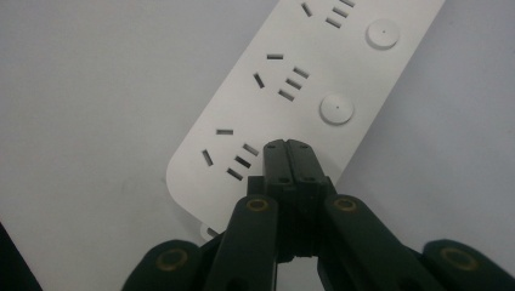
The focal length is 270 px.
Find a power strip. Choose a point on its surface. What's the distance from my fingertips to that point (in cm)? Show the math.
Where the fingertips would meet: at (278, 160), depth ≈ 11.2 cm
Power strip: at (303, 92), depth ≈ 11.9 cm
Forward = object depth − fingertip depth = 11.9 − 11.2 = 0.7 cm
Right of the fingertips ≈ 1.2 cm
Down from the fingertips ≈ -3.0 cm
Total distance = √(forward² + right² + down²) = √(0.7² + 1.2² + (-3.0)²) = 3.3 cm
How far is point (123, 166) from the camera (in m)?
0.149
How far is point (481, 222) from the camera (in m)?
0.135
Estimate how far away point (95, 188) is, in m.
0.148
